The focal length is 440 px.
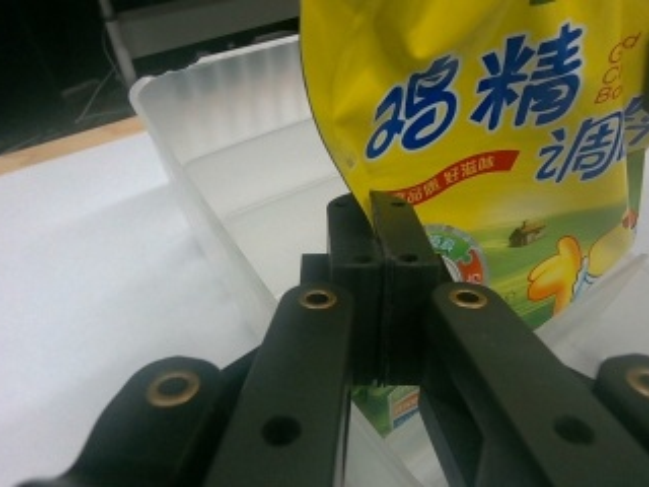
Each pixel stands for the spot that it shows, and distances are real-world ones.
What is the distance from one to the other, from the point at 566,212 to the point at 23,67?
180.0cm

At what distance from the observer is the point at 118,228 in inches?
10.96

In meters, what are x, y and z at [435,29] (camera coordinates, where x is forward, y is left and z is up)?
(0.084, -0.021, 0.041)

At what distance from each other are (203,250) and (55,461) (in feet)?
0.40

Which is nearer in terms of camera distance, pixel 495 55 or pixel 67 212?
pixel 495 55

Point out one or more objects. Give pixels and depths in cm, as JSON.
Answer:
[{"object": "pouch", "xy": [503, 132], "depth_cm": 10.9}]

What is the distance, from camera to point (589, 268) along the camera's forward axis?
0.13 meters

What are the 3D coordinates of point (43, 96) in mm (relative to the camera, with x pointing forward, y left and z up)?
(1541, 972, 509)

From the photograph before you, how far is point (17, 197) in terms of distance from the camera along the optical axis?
0.993ft

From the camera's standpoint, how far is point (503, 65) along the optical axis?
0.334 feet

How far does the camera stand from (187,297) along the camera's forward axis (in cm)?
23.7

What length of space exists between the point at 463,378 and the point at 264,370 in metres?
0.03

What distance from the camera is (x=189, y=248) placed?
10.42 inches

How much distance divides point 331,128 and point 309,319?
0.143ft

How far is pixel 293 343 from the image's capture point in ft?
0.22

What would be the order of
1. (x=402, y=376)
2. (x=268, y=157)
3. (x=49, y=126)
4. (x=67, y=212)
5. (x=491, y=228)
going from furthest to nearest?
(x=49, y=126) → (x=67, y=212) → (x=268, y=157) → (x=491, y=228) → (x=402, y=376)

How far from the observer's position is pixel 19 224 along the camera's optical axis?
0.28m

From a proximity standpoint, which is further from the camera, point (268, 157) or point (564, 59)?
point (268, 157)
